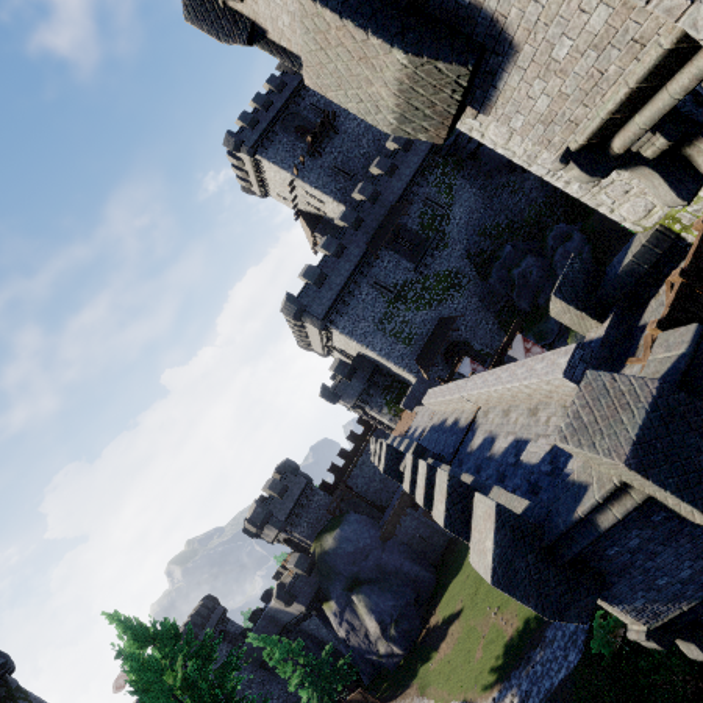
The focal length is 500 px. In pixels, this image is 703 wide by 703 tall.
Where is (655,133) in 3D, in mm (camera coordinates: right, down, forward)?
(2886, -2072, 4374)

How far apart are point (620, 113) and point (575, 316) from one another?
920 centimetres

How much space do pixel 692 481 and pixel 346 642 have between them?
47.2 m

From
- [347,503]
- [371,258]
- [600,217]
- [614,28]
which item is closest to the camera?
[614,28]

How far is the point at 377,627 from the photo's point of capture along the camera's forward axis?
1757 inches

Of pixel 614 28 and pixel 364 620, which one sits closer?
pixel 614 28

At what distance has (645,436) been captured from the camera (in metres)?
6.67

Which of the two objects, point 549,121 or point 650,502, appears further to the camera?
point 650,502

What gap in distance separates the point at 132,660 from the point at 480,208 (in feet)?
135

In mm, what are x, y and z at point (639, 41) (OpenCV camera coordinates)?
(2248, -2420, 3542)

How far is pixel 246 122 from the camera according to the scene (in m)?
49.4

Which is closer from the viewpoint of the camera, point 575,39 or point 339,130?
point 575,39

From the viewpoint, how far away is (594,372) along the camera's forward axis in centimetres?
783

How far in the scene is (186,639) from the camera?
36.1 meters

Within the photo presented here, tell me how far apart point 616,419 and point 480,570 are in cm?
392

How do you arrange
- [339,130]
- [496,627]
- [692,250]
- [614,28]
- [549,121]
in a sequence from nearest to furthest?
[614,28], [549,121], [692,250], [496,627], [339,130]

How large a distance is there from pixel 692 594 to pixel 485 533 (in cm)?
345

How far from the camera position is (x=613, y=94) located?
13.3ft

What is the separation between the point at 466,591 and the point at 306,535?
711 inches

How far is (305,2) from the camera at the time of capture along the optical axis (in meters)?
4.47

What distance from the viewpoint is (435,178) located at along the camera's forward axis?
44361 mm

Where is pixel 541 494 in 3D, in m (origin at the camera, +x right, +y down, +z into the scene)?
(4.60, 3.39, 12.05)

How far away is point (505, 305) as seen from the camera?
42.2 meters
